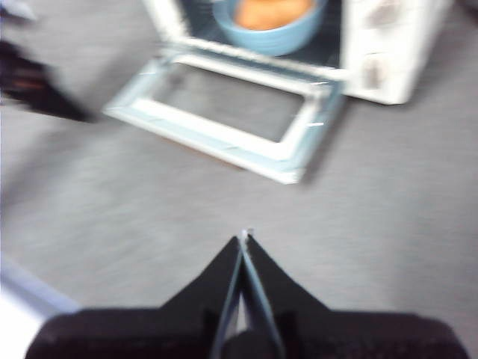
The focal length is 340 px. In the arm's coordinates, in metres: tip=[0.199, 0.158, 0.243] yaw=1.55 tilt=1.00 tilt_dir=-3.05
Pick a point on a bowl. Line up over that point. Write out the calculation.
Bowl: pixel (273, 37)
Where the gripper would land: (281, 346)
Offset right in the picture ~ 0.016 m (as if seen from straight overhead; perspective puts the point's pixel left of the landing spot)
Offset up in the picture ~ 0.280 m
Picture right, in the arm's axes = (cos(yaw), sin(yaw)) = (cos(1.55), sin(1.55)) = (0.021, 1.000)
Picture up, in the arm's axes = (-sin(yaw), cos(yaw)) = (-1.000, 0.021)
Move = offset right * picture right + offset up * picture up = 0.016 * (0.021, 1.000) + 0.280 * (-1.000, 0.021) = (-0.280, 0.022) m
Target = tip + move = (0.199, 0.158) + (-0.280, 0.022) = (-0.081, 0.180) m
Length of the move = sqrt((-0.280)**2 + 0.022**2) = 0.281 m
Lined up to begin with (within 0.02 m)? 0.281 >= 0.02, so no
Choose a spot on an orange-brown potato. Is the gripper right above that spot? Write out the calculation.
Orange-brown potato: pixel (273, 11)
Where the gripper would land: (281, 346)
Offset right in the picture ~ 0.018 m (as if seen from straight overhead; perspective puts the point's pixel left of the landing spot)
Offset up in the picture ~ 0.305 m
Picture right, in the arm's axes = (cos(yaw), sin(yaw)) = (cos(1.55), sin(1.55)) = (0.021, 1.000)
Picture up, in the arm's axes = (-sin(yaw), cos(yaw)) = (-1.000, 0.021)
Move = offset right * picture right + offset up * picture up = 0.018 * (0.021, 1.000) + 0.305 * (-1.000, 0.021) = (-0.305, 0.024) m
Target = tip + move = (0.199, 0.158) + (-0.305, 0.024) = (-0.106, 0.182) m
Length of the move = sqrt((-0.305)**2 + 0.024**2) = 0.306 m
Lined up (within 0.02 m)? 0.306 >= 0.02, so no
